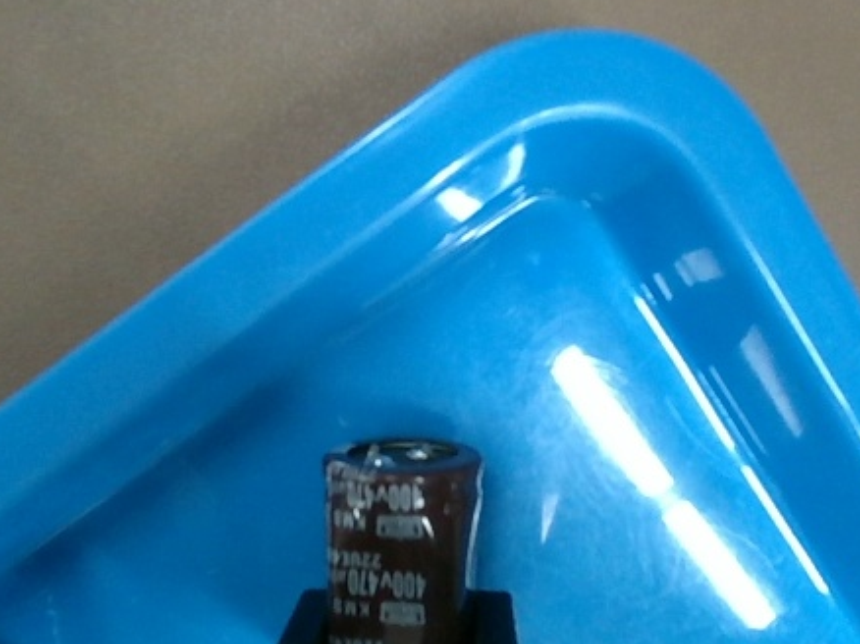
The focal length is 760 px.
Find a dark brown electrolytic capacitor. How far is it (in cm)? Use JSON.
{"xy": [401, 574], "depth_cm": 13.1}
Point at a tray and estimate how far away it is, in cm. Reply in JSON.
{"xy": [741, 271], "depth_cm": 12.5}
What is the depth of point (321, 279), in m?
0.121
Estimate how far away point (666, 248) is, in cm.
13.9
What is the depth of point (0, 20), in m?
0.138
